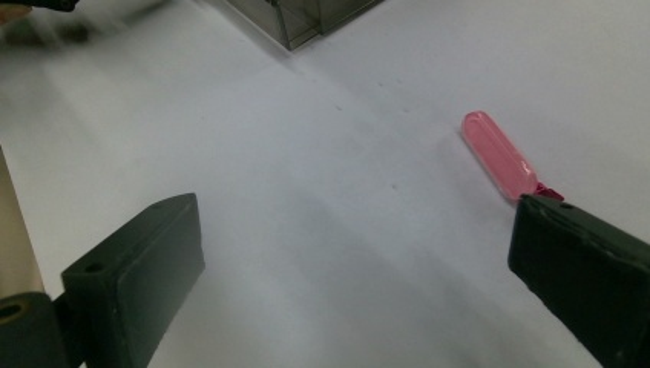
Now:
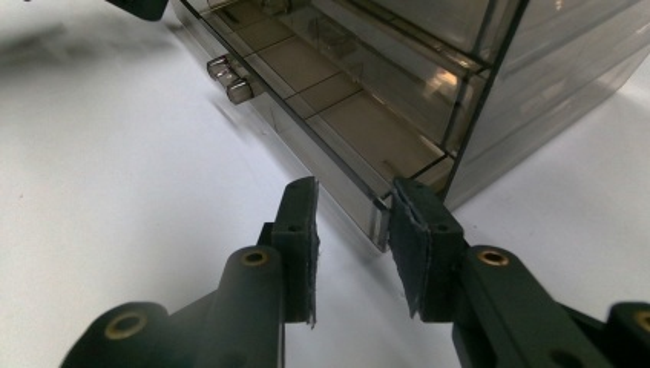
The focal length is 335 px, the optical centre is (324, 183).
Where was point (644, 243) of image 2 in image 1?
[454, 30]
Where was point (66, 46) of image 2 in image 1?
out of view
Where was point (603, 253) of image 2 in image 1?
[428, 38]
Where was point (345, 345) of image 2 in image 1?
[266, 99]
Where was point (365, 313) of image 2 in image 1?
[278, 84]
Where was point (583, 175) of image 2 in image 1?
out of view
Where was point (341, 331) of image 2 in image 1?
[263, 94]
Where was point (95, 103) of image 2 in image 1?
out of view
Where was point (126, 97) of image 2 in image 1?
out of view
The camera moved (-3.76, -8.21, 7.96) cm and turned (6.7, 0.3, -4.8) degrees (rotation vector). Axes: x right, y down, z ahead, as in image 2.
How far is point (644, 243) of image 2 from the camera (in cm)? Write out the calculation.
In image 1: (454, 30)
Lens distortion: small
Corrected for the turn = (454, 30) rotated by (-6.7, -0.3, 4.8) degrees = (457, 86)
Disparity in x = 457 - 644 = -187 px
Pixels from centre = 457 - 324 = 133 px
Depth = (focal length * move right - pixels from centre * move ahead) / disparity = (335 * (-3.76) - 133 * 7.96) / (-187) = (-1259.6 - 1058.68) / (-187) = -2318.28 / (-187) = 12.4 cm
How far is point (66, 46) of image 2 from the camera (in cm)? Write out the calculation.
In image 1: out of view, so can't triangulate
Depth by eye: about 24.2 cm
